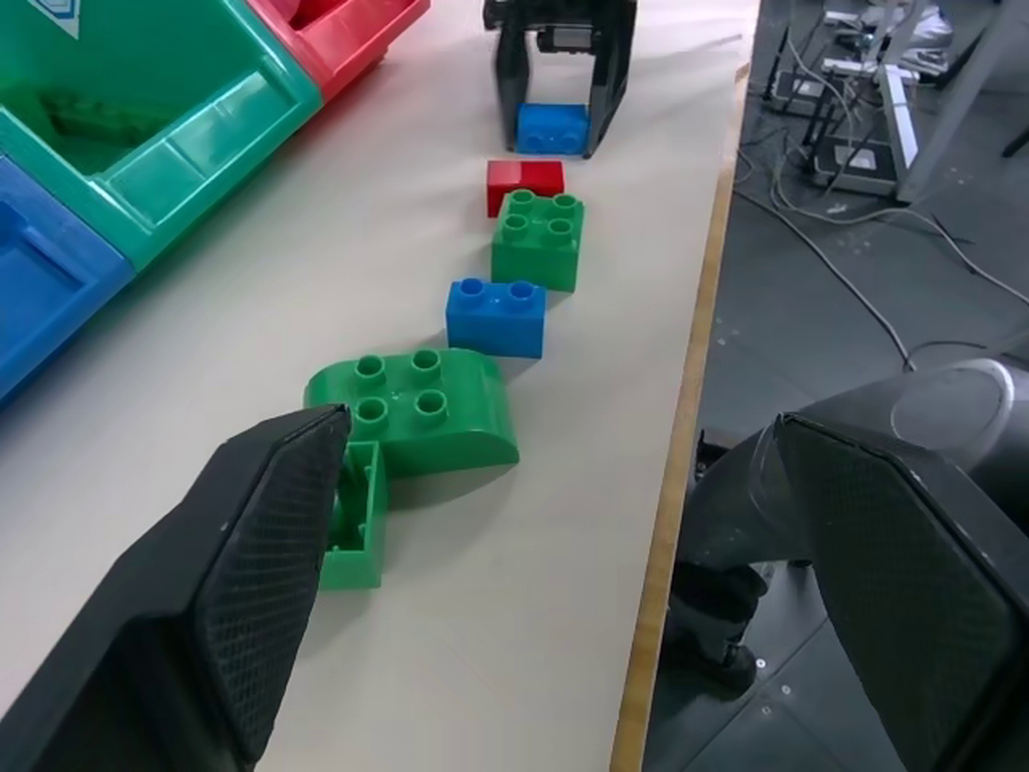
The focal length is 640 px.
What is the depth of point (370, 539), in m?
0.149
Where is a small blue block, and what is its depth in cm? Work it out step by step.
Location: (494, 320)
Endpoints: (445, 314), (543, 321)
Span in the image = √((543 - 445)² + (321 - 314)²) = 98 px
Real span ≈ 3.2 cm
Depth = focal length × real span / span in the image = 640 × 3.2 / 98 = 20.9 cm
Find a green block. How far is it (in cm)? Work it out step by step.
Location: (537, 237)
Endpoints: (493, 234), (579, 244)
Span in the image = √((579 - 493)² + (244 - 234)²) = 87 px
Real span ≈ 3.1 cm
Depth = focal length × real span / span in the image = 640 × 3.1 / 87 = 22.8 cm
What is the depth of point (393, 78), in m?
0.347
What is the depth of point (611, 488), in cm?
18.4
